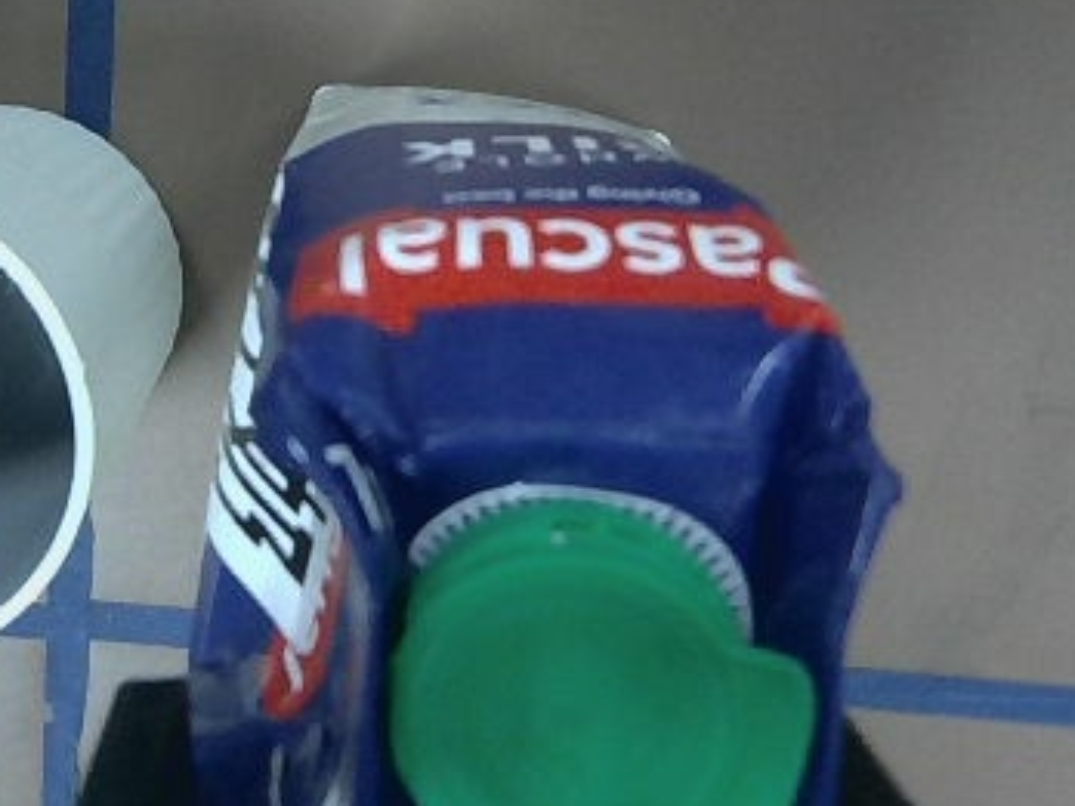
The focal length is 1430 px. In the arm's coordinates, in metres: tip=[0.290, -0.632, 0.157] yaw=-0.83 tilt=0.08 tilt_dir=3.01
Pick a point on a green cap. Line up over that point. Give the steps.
Green cap: pixel (600, 708)
Where the gripper would land: (467, 755)
Gap right in the picture ≈ 0.010 m
Gap up in the picture ≈ 0.026 m
Picture right, in the arm's axes = (cos(yaw), sin(yaw)) = (cos(-0.83), sin(-0.83)) = (0.675, -0.738)
Picture up, in the arm's axes = (-sin(yaw), cos(yaw)) = (0.738, 0.675)
Move = gap right × picture right + gap up × picture up = 0.010 × (0.675, -0.738) + 0.026 × (0.738, 0.675) = (0.026, 0.010) m
Target = tip + move = (0.290, -0.632) + (0.026, 0.010) = (0.316, -0.622) m
Distance to move = √(0.026² + 0.010²) = 0.028 m
Already lined up (within 0.02 m)? 0.028 ≥ 0.02, so no
